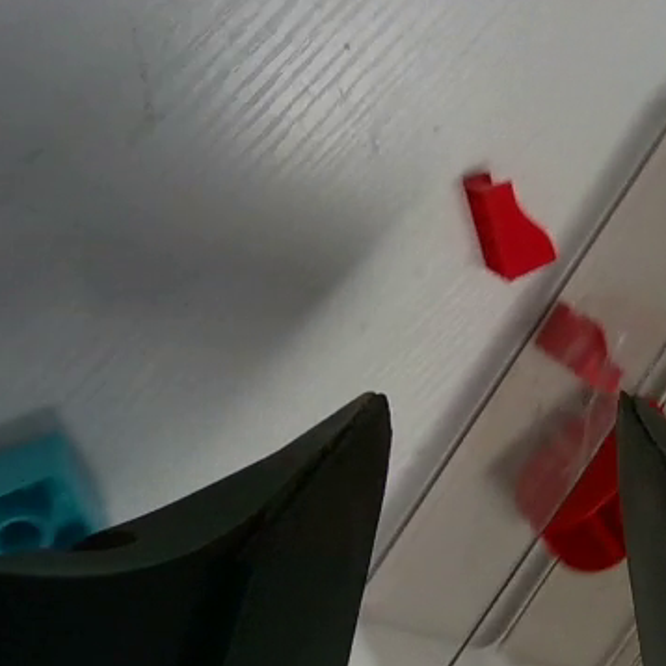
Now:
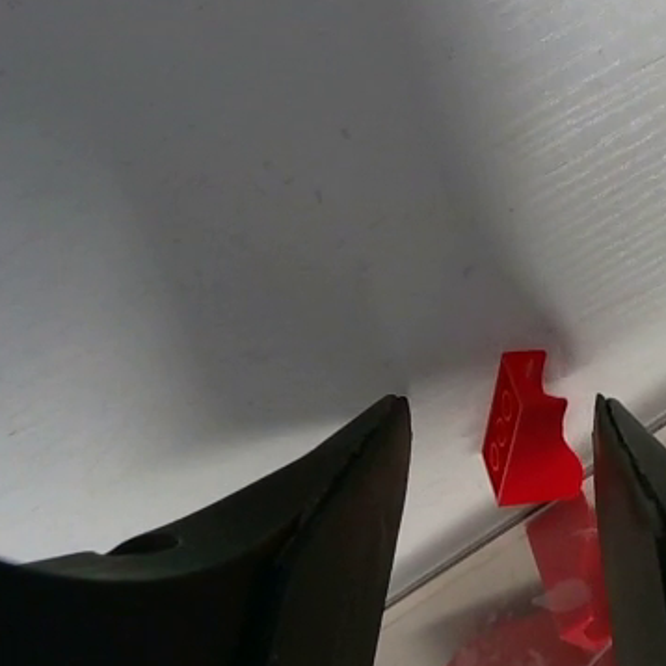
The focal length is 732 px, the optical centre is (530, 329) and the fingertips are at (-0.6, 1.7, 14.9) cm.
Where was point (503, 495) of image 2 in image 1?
[506, 275]
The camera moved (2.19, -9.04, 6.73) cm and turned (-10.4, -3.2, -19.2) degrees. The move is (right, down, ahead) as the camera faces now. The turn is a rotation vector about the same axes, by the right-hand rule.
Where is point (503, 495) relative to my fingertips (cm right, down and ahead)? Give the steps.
Match in image 1: (506, 275)
Lens distortion: small
Corrected for the turn = (506, 275) rotated by (10.4, 3.2, 19.2) degrees = (588, 142)
Parallax in y = 142 - 495 = -353 px
Pixels from centre = 142 - 329 = -187 px
Depth = (focal length * move down - pixels from centre * move ahead) / parallax = (732 * (-9.04) - (-187) * 6.73) / (-353) = (-6617.28 - (-1258.51)) / (-353) = -5358.77 / (-353) = 15.2 cm
Right of the camera = (x - centre x) * depth / focal length = (503 - 530) * 15.2 / 732 = -0.6 cm
Down from the camera = (y - centre y) * depth / focal length = (495 - 329) * 15.2 / 732 = 3.4 cm
Offset = (right, down, depth) - fingertips = (-0.6, 3.4, 15.2) - (-0.6, 1.7, 14.9) = (0.0, 1.7, 0.3) cm
Would the fingertips close on that exact spot? maybe
